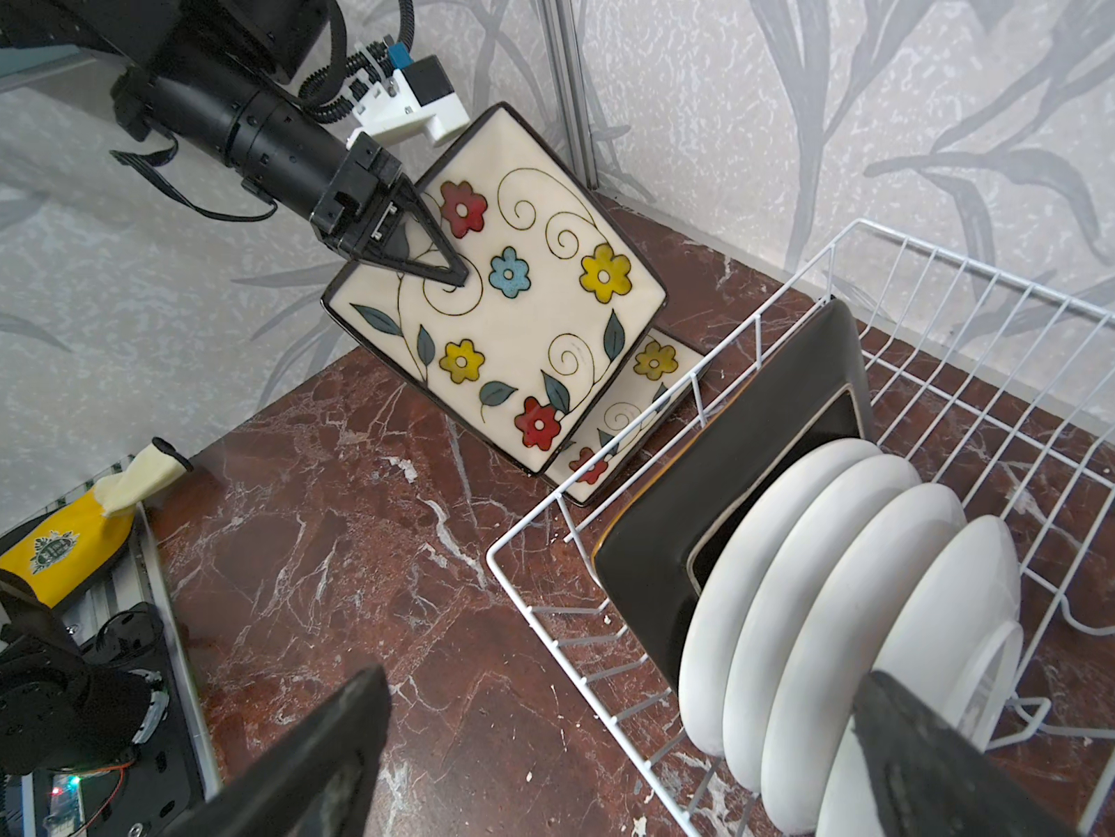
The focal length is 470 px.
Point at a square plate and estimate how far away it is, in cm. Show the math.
Position in the image: (744, 449)
Edge pixels: (629, 626), (855, 331)
Apparent size = sqrt((855 - 629)^2 + (626 - 331)^2) = 372 px
Real size ≈ 19.5 cm
Depth = focal length * real size / apparent size = 470 * 19.5 / 372 = 24.6 cm
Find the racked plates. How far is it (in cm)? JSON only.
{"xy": [837, 582], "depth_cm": 21.1}
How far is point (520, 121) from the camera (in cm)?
38.7
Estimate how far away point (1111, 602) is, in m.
0.351
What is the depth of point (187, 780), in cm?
35.7
